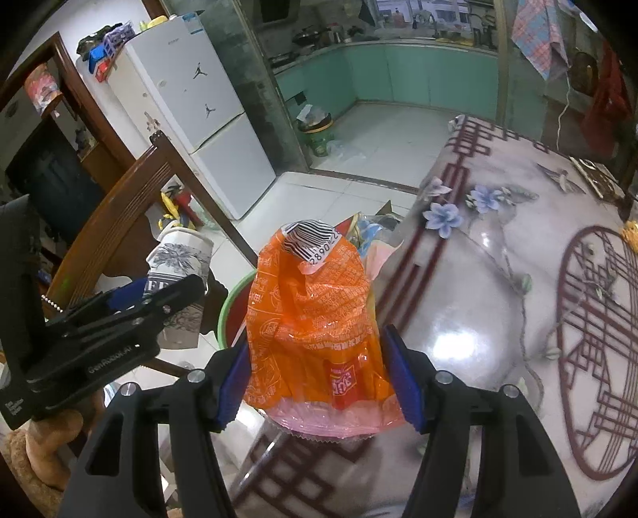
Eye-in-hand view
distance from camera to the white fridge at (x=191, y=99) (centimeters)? 96.8 cm
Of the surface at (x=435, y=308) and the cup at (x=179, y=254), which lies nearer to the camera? the cup at (x=179, y=254)
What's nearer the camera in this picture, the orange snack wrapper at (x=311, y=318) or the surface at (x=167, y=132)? the orange snack wrapper at (x=311, y=318)
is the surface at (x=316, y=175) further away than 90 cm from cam yes
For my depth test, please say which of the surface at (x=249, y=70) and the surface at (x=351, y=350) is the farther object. the surface at (x=249, y=70)
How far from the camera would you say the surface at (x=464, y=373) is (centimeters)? 20.3 cm
